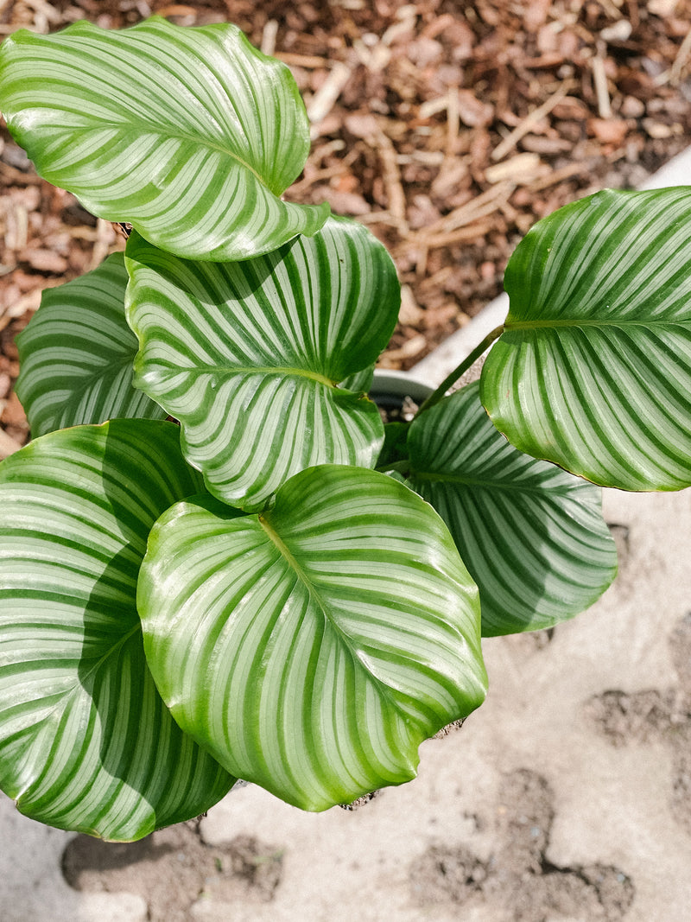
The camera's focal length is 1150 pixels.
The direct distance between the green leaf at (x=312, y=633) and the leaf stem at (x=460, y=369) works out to 21.0 cm.
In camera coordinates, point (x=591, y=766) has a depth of 89.6 cm.
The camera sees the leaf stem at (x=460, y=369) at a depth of 69.0 cm.
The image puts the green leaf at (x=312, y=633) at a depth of 55.8 cm.
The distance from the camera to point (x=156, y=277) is 56.8 cm.
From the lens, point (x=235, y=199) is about 57.3 cm away.
